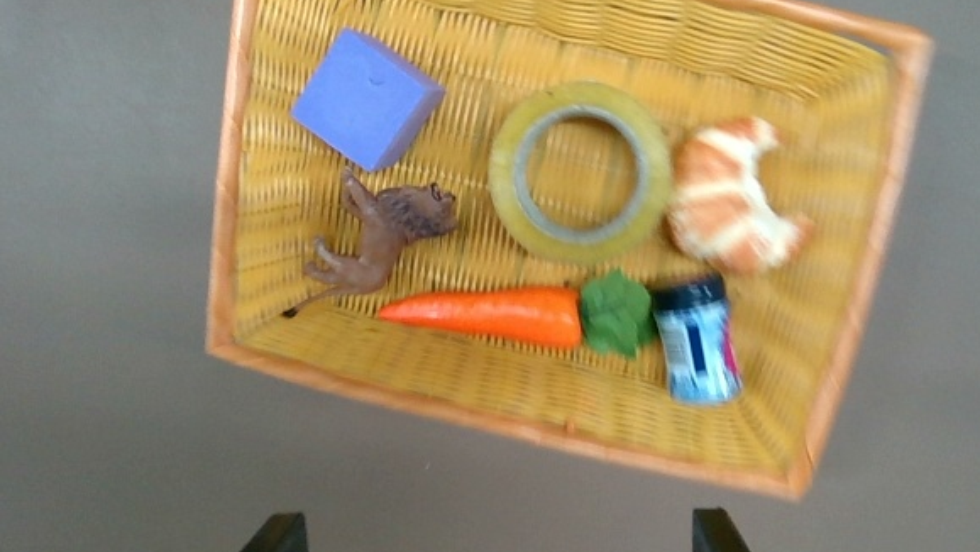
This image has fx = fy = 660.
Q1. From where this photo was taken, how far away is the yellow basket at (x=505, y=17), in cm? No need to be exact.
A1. 42 centimeters

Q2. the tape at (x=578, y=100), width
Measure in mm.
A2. 112 millimeters

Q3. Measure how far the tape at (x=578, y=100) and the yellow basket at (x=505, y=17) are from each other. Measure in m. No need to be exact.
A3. 0.08 meters

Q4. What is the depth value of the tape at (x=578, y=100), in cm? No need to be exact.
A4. 39 centimeters

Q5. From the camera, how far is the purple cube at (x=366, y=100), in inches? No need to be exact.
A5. 15 inches

